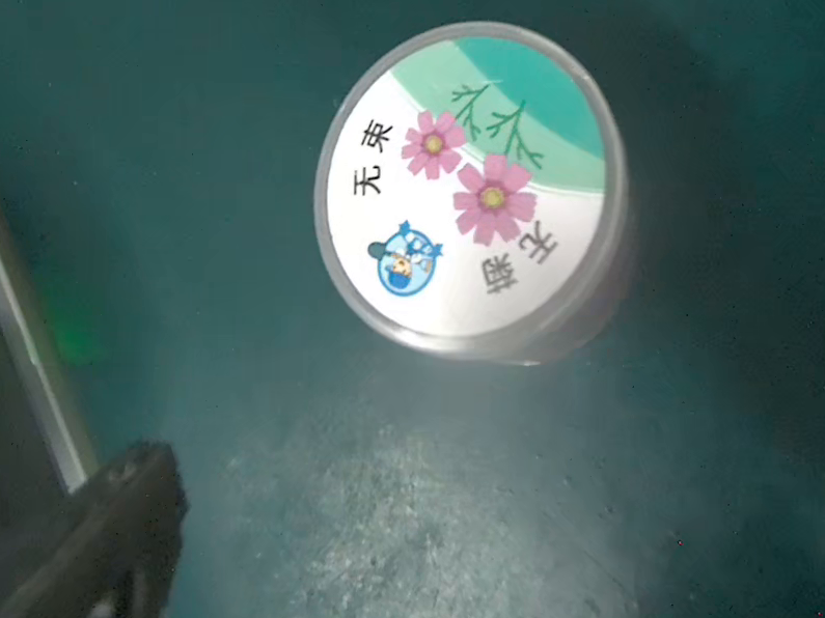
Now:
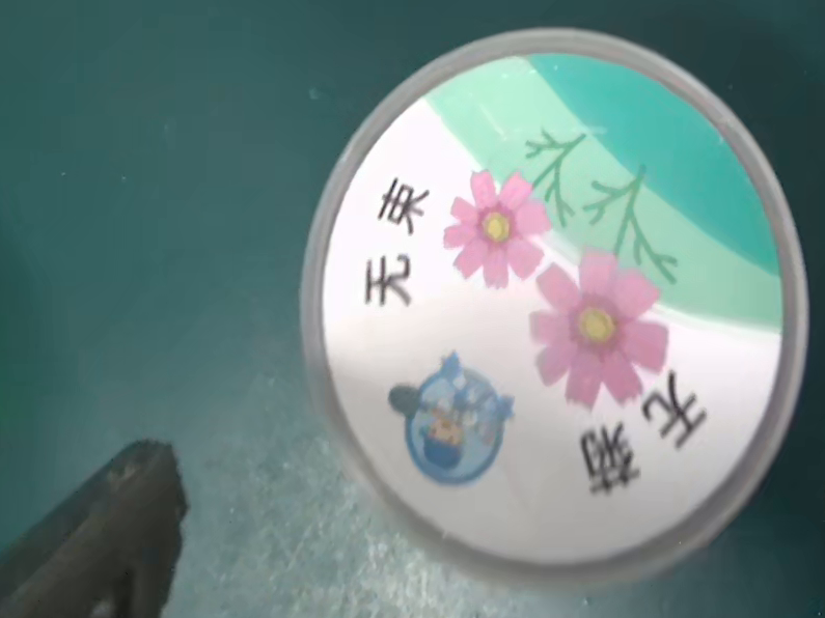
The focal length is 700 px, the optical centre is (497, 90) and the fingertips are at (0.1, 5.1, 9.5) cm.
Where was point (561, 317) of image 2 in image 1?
[472, 194]
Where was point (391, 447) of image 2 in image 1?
[369, 278]
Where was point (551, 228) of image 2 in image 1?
[466, 142]
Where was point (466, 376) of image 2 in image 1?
[414, 234]
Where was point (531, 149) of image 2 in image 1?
[455, 96]
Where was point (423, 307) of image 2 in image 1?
[388, 195]
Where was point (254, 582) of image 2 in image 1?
[297, 457]
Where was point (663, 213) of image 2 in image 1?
[535, 128]
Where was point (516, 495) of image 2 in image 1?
[443, 299]
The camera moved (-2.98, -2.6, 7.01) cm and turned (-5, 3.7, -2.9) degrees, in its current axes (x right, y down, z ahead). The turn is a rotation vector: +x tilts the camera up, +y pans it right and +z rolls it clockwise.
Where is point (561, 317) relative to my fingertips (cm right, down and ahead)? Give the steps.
Match in image 1: (472, 194)
Lens distortion: small
With the camera's turn undone = (472, 194) rotated by (5, -3.7, 2.9) degrees = (423, 130)
Disparity in y = 130 − 317 = -187 px
Pixels from centre = 130 − 90 = 40 px
Depth = (focal length × move down − pixels from centre × move ahead) ÷ disparity = (700 × (-2.6) − 40 × 7.01) ÷ (-187) = (-1820 − 280.4) ÷ (-187) = -2100.4 ÷ (-187) = 11.2 cm
Right of the camera ≈ 1.0 cm
Down from the camera ≈ 3.4 cm
Offset = (right, down, depth) − fingertips = (1.0, 3.4, 11.2) − (0.1, 5.1, 9.5) = (0.9, -1.7, 1.7) cm
Would closing now pinch that exact spot? no
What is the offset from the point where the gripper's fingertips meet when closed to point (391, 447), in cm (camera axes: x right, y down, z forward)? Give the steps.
Match in image 1: (369, 278)
Lens distortion: small
With the camera's turn undone = (369, 278) rotated by (5, -3.7, 2.9) degrees = (317, 208)
Disparity in y = 208 − 447 = -239 px
Pixels from centre = 208 − 90 = 118 px
Depth = (focal length × move down − pixels from centre × move ahead) ÷ disparity = (700 × (-2.6) − 118 × 7.01) ÷ (-239) = (-1820 − 827.18) ÷ (-239) = -2647.18 ÷ (-239) = 11.1 cm
Right of the camera ≈ -1.7 cm
Down from the camera ≈ 5.3 cm
Offset = (right, down, depth) − fingertips = (-1.7, 5.3, 11.1) − (0.1, 5.1, 9.5) = (-1.8, 0.2, 1.6) cm
Would closing now pinch that exact spot? maybe
